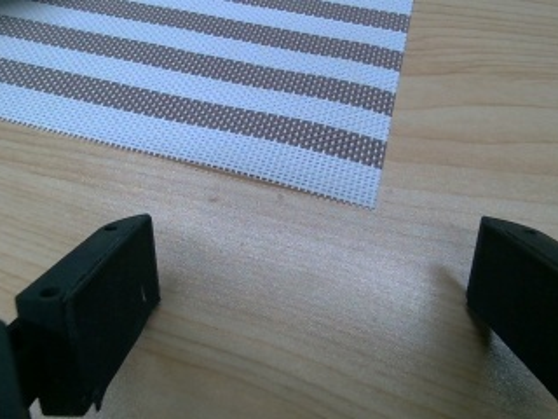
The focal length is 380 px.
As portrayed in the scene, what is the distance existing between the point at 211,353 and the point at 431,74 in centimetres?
12.2

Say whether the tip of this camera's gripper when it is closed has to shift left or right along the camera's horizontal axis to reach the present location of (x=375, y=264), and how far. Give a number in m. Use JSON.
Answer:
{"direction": "right", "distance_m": 0.018}

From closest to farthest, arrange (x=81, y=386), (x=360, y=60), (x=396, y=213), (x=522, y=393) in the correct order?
(x=81, y=386) → (x=522, y=393) → (x=396, y=213) → (x=360, y=60)

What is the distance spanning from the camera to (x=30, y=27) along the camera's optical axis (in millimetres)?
152

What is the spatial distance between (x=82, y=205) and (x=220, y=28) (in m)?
0.088

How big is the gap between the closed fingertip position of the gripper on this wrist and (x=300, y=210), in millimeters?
7

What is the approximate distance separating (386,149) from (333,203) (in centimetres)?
2.7

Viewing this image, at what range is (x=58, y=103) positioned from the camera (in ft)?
0.435

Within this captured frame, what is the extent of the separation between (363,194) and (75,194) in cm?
8.8

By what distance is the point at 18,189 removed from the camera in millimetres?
116

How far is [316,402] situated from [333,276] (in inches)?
1.23

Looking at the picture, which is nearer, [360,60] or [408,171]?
[408,171]

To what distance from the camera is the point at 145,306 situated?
82 mm

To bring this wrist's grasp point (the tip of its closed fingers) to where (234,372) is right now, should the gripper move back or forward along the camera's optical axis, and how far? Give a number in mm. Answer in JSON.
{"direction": "back", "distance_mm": 21}

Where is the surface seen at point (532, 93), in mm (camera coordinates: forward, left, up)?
(136, -92, 42)

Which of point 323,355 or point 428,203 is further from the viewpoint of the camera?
point 428,203

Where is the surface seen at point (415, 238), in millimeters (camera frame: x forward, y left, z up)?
(109, -39, -8)

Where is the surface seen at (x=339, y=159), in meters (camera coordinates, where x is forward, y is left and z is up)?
(0.121, -0.019, 0.016)

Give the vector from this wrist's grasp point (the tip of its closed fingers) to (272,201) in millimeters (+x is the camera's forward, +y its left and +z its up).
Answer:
(2, 11, 9)

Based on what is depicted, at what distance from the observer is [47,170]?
120mm

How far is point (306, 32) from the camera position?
5.92 inches

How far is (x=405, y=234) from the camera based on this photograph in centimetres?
10.9

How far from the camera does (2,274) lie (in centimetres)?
10.3

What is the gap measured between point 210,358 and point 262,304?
0.060ft

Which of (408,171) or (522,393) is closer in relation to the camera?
(522,393)

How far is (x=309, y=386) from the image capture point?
90mm

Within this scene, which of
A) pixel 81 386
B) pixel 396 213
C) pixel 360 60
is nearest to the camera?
pixel 81 386
